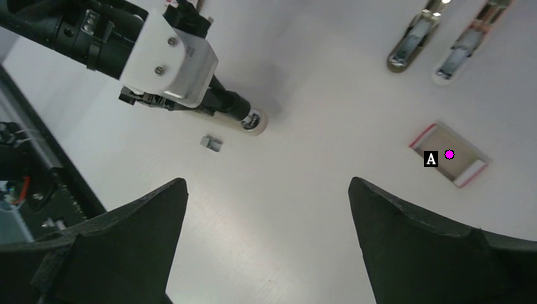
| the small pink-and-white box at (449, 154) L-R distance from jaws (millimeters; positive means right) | 202 |
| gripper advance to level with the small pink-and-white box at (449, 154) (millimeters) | 105 |
